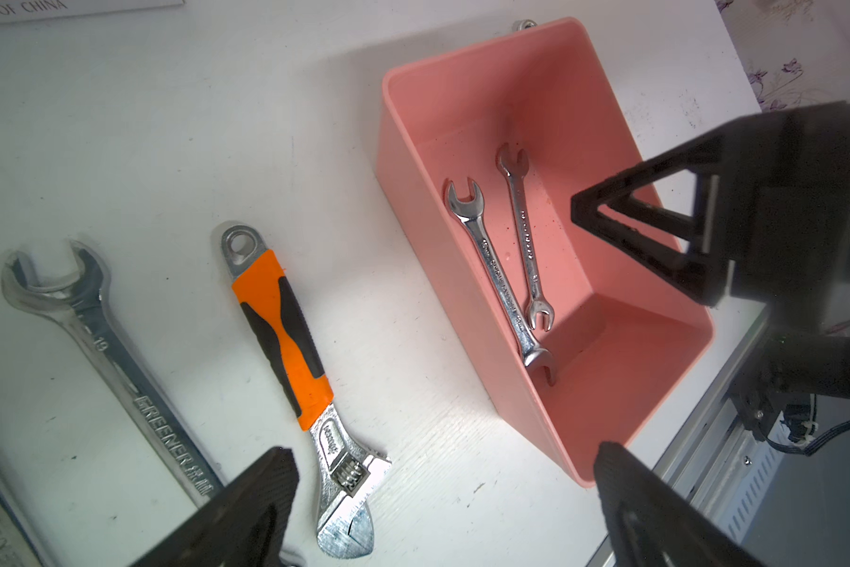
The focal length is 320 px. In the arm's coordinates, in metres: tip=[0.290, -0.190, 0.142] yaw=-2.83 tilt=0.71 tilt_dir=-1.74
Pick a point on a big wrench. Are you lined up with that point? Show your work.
Big wrench: pixel (99, 343)
Where the gripper would land, going straight down: (376, 388)
Gap right in the picture ≈ -0.144 m
Gap up in the picture ≈ 0.030 m
Picture right, in the arm's axes = (cos(yaw), sin(yaw)) = (cos(-2.83), sin(-2.83)) = (-0.952, -0.307)
Picture up, in the arm's axes = (-sin(yaw), cos(yaw)) = (0.307, -0.952)
Move = gap right × picture right + gap up × picture up = -0.144 × (-0.952, -0.307) + 0.030 × (0.307, -0.952) = (0.146, 0.016) m
New position = tip + move = (0.290, -0.190) + (0.146, 0.016) = (0.436, -0.174) m
Distance to move = √(0.146² + 0.016²) = 0.147 m
Lined up (within 0.02 m)? 0.147 ≥ 0.02, so no
